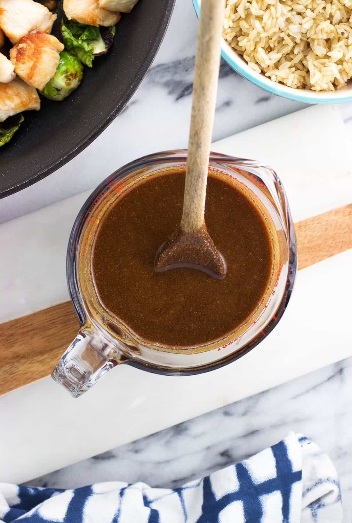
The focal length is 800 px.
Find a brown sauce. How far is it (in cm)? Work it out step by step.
Position in the image: (180, 287)
Endpoints: (92, 262), (271, 262)
Span in the image = 271 - 92 = 179 px
Real span ~ 8.4 cm
Depth = focal length * real span / span in the image = 800 * 8.4 / 179 = 37.5 cm
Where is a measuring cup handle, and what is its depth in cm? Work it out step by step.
Position in the image: (85, 362)
Endpoints: (63, 385), (106, 340)
Span in the image = sqrt((106 - 63)**2 + (385 - 340)**2) = 62 px
Real span ~ 2.8 cm
Depth = focal length * real span / span in the image = 800 * 2.8 / 62 = 36.1 cm
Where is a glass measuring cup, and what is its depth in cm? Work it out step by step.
Position in the image: (125, 342)
Endpoints: (54, 378), (280, 185)
Span in the image = sqrt((280 - 54)**2 + (378 - 185)**2) = 297 px
Real span ~ 14.1 cm
Depth = focal length * real span / span in the image = 800 * 14.1 / 297 = 38.0 cm
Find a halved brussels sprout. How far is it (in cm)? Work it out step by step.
Position in the image: (86, 40)
Endpoints: (61, 33), (110, 45)
Span in the image = sqrt((110 - 61)**2 + (45 - 33)**2) = 50 px
Real span ~ 2.4 cm
Depth = focal length * real span / span in the image = 800 * 2.4 / 50 = 38.4 cm
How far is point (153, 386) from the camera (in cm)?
42.3
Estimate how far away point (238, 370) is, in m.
0.426
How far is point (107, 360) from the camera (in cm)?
36.3
